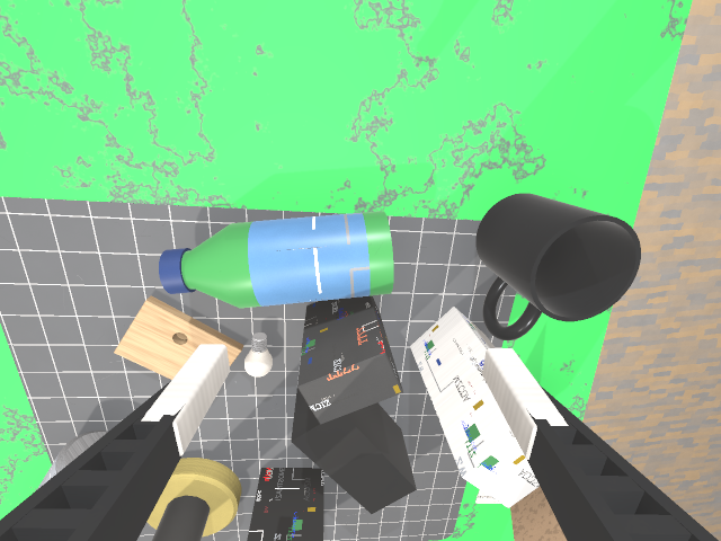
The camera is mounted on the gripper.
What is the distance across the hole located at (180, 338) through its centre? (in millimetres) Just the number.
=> 11
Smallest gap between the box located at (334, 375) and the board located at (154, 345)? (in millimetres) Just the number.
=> 64
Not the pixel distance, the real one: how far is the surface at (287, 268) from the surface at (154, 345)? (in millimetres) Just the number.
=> 149
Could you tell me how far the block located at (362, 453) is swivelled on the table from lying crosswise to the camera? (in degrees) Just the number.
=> 56
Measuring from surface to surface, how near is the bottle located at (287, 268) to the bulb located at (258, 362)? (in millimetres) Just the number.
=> 39
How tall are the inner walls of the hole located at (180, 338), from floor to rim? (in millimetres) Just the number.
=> 7
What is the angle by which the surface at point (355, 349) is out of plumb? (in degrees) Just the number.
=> 0
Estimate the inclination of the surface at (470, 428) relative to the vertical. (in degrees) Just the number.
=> 0
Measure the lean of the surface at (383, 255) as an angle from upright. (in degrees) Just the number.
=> 74
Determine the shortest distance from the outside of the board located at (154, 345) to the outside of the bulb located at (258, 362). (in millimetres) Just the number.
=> 5
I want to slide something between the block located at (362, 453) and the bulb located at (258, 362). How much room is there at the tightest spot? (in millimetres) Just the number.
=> 33
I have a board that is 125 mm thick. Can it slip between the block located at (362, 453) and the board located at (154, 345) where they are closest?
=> No
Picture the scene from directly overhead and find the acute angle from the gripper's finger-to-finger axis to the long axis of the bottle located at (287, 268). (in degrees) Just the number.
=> 4
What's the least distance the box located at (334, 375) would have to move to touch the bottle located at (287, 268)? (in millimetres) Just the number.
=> 4
